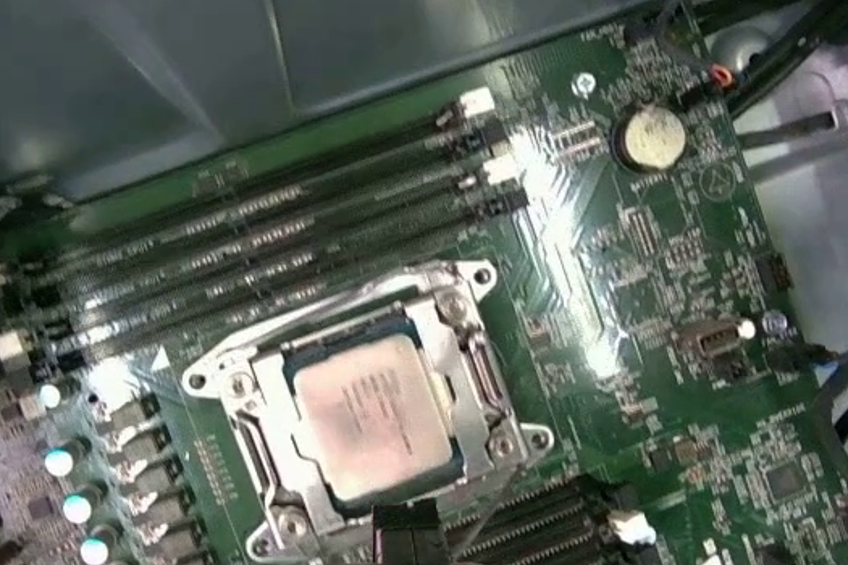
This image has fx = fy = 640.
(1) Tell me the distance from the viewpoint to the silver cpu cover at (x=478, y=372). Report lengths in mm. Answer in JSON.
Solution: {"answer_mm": 199}
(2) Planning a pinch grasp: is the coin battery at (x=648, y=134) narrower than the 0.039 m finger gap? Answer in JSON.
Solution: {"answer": true}
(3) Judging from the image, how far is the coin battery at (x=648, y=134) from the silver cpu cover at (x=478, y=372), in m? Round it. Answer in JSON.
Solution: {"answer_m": 0.09}
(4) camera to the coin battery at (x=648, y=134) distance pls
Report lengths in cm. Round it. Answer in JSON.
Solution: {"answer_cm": 20}
